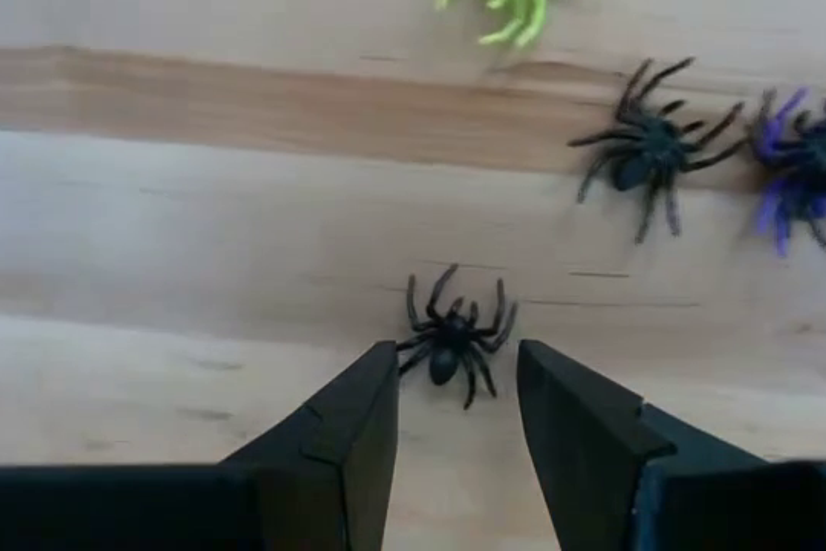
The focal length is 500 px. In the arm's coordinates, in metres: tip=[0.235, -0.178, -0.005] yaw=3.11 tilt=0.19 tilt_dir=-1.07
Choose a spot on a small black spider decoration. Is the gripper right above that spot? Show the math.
Small black spider decoration: at (447, 342)
Where the gripper would land: (465, 352)
Offset right in the image ≈ -0.004 m
Offset up in the image ≈ 0.003 m
Image right, in the arm's axes = (cos(yaw), sin(yaw)) = (cos(3.11), sin(3.11)) = (-1.000, 0.032)
Image up, in the arm's axes = (-sin(yaw), cos(yaw)) = (-0.032, -1.000)
Move = offset right * image right + offset up * image up = -0.004 * (-1.000, 0.032) + 0.003 * (-0.032, -1.000) = (0.004, -0.003) m
Goal = tip + move = (0.235, -0.178) + (0.004, -0.003) = (0.239, -0.181) m
Distance to move = sqrt(0.004^2 + (-0.003)^2) = 0.005 m
Lined up (within 0.02 m)? 0.005 < 0.02, so yes
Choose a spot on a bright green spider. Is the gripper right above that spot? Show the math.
Bright green spider: at (522, 29)
Where the gripper would land: (465, 352)
Offset right in the image ≈ 0.009 m
Offset up in the image ≈ 0.068 m
Image right, in the arm's axes = (cos(yaw), sin(yaw)) = (cos(3.11), sin(3.11)) = (-1.000, 0.032)
Image up, in the arm's axes = (-sin(yaw), cos(yaw)) = (-0.032, -1.000)
Move = offset right * image right + offset up * image up = 0.009 * (-1.000, 0.032) + 0.068 * (-0.032, -1.000) = (-0.011, -0.068) m
Goal = tip + move = (0.235, -0.178) + (-0.011, -0.068) = (0.224, -0.246) m
Distance to move = sqrt((-0.011)^2 + (-0.068)^2) = 0.069 m
Lined up (within 0.02 m)? 0.069 >= 0.02, so no
